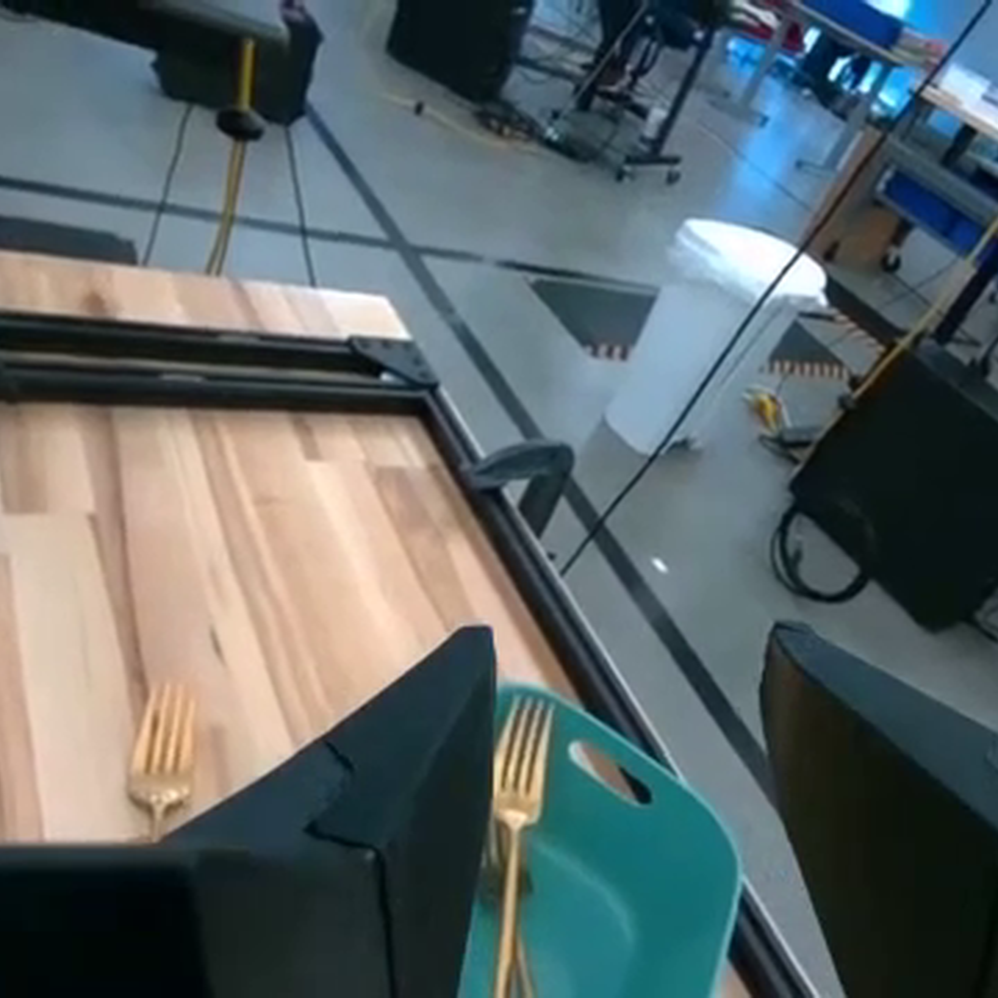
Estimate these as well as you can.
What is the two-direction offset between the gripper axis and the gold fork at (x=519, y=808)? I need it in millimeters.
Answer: You'd move 27 mm left and 223 mm down.
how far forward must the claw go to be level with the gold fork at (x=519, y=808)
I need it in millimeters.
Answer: 247 mm.
